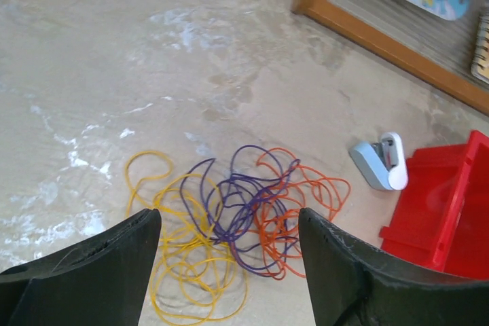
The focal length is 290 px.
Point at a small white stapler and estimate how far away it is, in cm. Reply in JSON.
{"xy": [377, 157], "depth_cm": 32.0}
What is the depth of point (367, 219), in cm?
34.1
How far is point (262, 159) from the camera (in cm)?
30.8
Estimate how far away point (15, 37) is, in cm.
24.9
